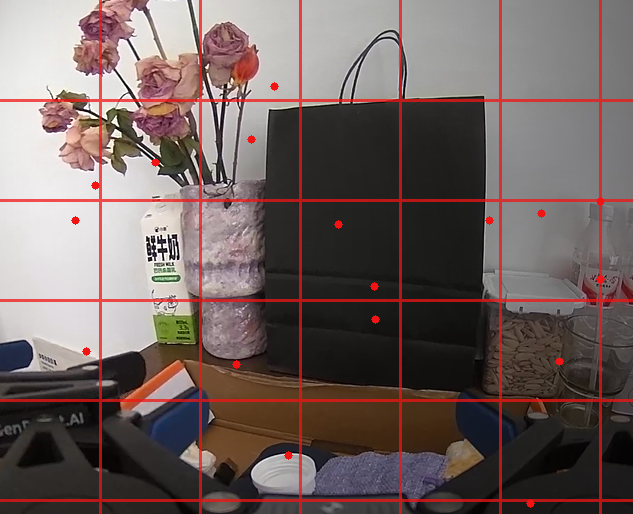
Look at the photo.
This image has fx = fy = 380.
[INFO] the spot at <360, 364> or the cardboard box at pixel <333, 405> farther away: The spot at <360, 364>.
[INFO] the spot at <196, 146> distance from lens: 17.1 inches.
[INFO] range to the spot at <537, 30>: 15.0 inches.
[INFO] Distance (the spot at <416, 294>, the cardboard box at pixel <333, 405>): 6.1 inches.
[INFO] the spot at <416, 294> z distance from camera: 15.6 inches.
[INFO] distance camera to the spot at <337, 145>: 16.2 inches.
